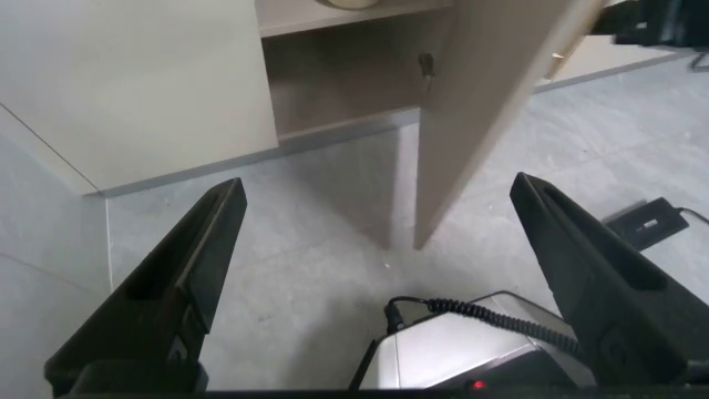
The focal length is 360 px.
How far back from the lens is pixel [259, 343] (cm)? 75.9cm
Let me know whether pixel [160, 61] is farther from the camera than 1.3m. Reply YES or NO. NO
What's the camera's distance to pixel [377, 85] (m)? 0.952m
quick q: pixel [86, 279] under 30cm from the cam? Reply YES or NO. NO
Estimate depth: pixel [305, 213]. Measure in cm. 91.2cm
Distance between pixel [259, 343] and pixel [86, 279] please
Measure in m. 0.365m
